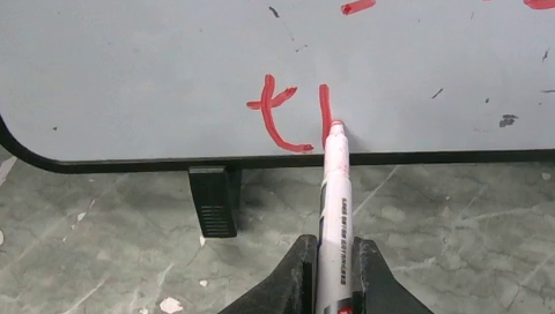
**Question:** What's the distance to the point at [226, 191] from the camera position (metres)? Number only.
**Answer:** 0.194

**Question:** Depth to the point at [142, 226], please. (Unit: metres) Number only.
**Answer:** 0.214

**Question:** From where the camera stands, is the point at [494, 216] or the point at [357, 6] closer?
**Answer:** point at [357, 6]

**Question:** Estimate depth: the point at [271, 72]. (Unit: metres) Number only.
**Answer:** 0.171

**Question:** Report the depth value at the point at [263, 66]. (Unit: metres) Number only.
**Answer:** 0.171

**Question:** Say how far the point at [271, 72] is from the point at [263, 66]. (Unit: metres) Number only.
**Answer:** 0.003

